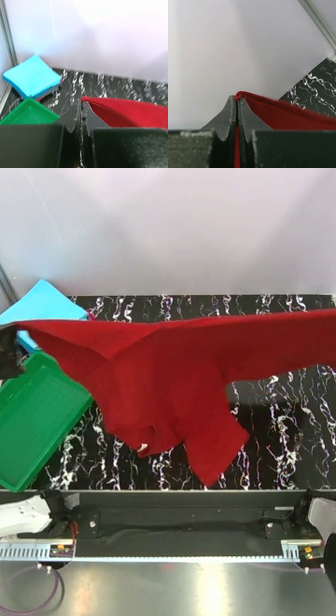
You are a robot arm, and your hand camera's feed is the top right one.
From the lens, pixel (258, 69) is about 83 centimetres away.
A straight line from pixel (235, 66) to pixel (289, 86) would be 32 centimetres long.
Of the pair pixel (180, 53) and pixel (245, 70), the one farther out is pixel (245, 70).
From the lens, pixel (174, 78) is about 74 centimetres away.
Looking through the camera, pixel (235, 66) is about 79 centimetres away.
